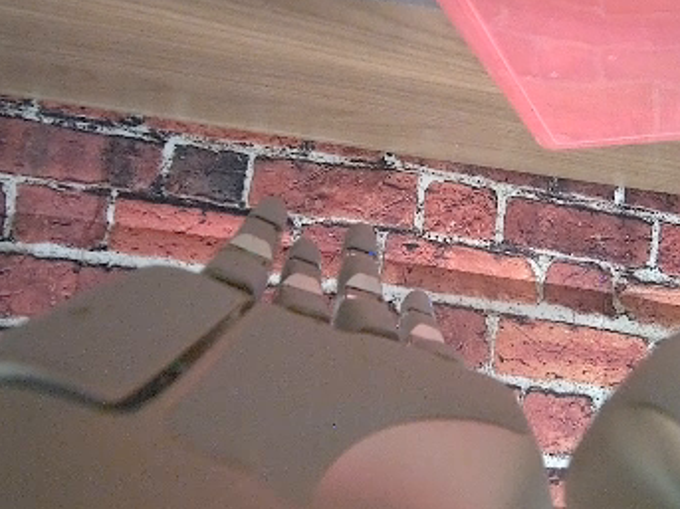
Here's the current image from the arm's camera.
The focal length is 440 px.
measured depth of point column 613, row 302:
17.5 in.
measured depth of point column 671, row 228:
17.7 in.
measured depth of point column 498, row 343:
17.8 in.
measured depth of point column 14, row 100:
21.4 in.
